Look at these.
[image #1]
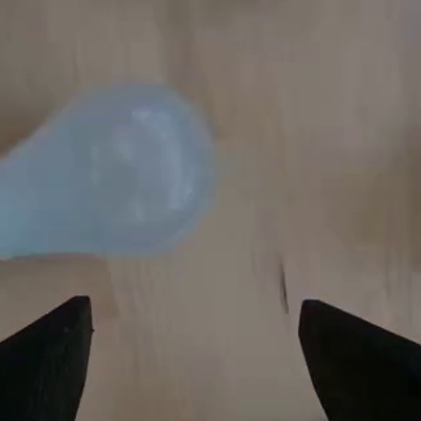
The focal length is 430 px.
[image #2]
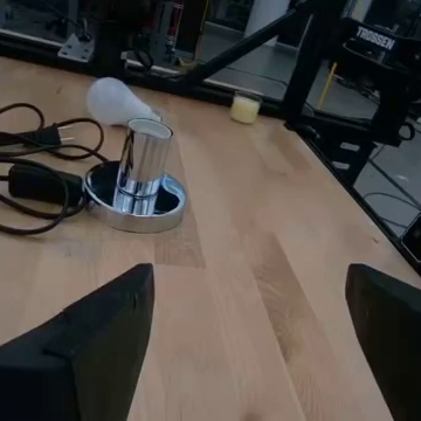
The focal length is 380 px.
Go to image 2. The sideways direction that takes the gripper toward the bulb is left.
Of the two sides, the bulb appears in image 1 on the left.
